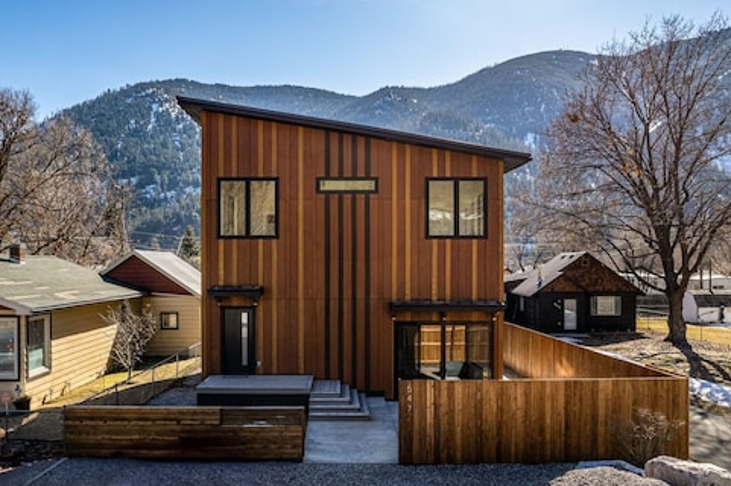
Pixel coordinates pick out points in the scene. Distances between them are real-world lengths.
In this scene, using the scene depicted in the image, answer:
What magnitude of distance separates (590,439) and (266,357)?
23.3 feet

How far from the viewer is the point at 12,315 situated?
438 inches

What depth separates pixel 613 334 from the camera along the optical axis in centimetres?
2570

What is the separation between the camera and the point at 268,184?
1221 cm

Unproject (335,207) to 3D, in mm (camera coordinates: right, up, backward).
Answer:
(-777, 873, -12276)

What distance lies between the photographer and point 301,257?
39.8ft

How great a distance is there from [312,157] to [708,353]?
17694 mm

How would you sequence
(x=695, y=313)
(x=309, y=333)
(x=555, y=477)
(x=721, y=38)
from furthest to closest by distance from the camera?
(x=695, y=313), (x=721, y=38), (x=309, y=333), (x=555, y=477)

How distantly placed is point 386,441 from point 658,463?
420 cm

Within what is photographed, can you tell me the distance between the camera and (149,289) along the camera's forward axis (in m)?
19.2

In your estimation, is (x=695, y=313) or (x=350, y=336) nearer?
(x=350, y=336)

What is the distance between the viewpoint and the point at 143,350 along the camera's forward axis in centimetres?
1810

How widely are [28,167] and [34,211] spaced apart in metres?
2.17

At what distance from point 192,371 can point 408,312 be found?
8009 mm

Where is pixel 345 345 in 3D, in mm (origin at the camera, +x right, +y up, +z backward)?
(-500, -2509, -11941)

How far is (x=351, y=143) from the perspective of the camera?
40.7ft

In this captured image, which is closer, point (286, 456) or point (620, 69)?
point (286, 456)

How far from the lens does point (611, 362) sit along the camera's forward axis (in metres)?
10.5

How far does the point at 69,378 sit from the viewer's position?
43.2 ft

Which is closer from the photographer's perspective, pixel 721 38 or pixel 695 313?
pixel 721 38

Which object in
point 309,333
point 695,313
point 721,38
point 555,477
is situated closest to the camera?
point 555,477

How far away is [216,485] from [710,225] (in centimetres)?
2116

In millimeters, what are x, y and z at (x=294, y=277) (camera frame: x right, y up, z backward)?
(-1782, -853, -12087)
